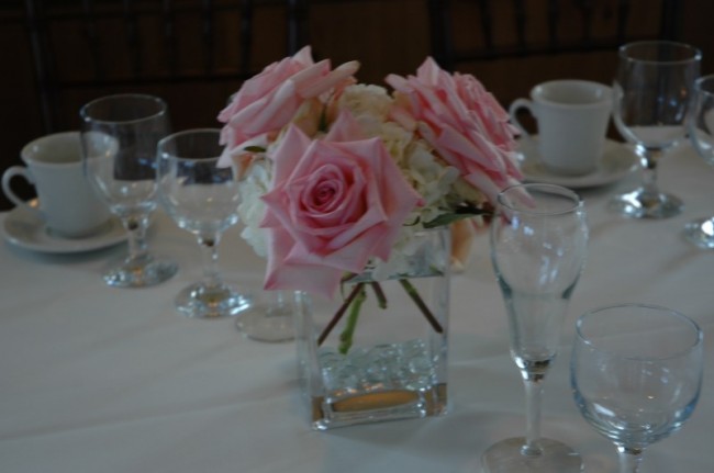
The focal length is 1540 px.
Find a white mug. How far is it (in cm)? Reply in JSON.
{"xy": [568, 123], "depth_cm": 152.8}
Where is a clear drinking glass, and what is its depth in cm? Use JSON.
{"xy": [127, 176], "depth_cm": 140.5}
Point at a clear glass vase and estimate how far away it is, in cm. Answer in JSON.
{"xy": [379, 340], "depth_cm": 121.2}
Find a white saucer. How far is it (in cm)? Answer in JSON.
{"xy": [599, 177], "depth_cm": 154.4}
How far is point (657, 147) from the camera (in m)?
1.50
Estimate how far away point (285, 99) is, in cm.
112.6
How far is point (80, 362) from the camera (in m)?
1.29
